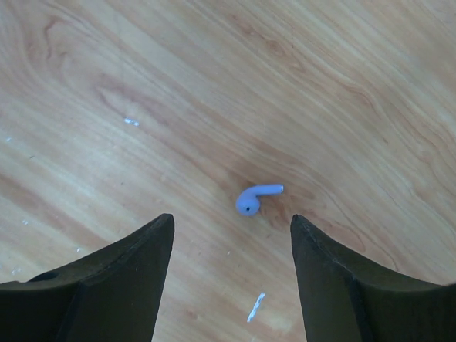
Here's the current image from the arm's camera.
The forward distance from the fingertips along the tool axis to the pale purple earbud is 36 mm.
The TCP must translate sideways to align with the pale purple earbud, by 9 mm right.
